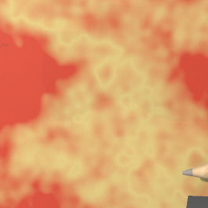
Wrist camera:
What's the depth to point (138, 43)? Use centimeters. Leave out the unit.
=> 16.5
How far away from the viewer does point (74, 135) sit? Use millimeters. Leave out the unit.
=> 172
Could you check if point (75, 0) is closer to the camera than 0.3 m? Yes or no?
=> Yes.
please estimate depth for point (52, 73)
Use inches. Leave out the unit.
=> 6.7
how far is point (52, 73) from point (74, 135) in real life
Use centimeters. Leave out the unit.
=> 2.1
